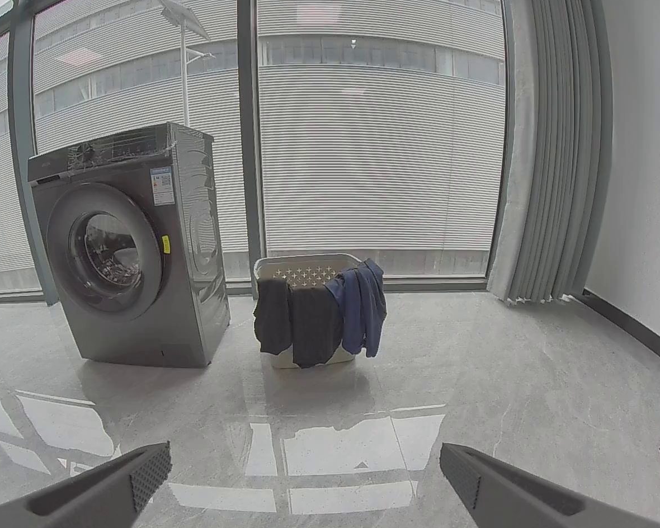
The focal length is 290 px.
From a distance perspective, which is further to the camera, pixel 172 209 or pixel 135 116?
pixel 135 116

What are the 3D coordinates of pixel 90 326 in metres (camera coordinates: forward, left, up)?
(0.860, 0.897, -0.214)

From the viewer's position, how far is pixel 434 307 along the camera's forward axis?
4.980 feet

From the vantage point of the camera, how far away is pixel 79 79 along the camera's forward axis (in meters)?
1.177

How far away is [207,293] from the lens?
39.42 inches

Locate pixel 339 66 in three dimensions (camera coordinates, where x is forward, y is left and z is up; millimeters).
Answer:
(1394, -71, 1035)

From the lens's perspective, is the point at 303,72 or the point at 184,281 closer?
the point at 184,281

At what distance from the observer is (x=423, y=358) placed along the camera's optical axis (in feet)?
3.520

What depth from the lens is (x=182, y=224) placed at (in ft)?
2.624

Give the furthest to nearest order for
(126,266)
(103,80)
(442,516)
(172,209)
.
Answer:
(103,80), (126,266), (172,209), (442,516)

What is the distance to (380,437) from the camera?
710 mm

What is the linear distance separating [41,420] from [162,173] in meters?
0.914

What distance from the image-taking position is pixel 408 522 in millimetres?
475

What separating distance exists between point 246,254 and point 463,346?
3.932 feet

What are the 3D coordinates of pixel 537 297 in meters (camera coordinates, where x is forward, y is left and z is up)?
(1.516, -1.214, -0.166)

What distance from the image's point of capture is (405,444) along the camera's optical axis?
68.6cm

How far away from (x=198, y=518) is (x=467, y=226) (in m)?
1.884

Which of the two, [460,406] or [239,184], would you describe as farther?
[239,184]

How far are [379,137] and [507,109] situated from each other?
2.709 feet

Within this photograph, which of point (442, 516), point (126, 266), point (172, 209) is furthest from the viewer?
point (126, 266)

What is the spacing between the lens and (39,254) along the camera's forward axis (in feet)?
4.372

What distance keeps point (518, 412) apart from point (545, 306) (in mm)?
1067

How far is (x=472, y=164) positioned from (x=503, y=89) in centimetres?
51.8
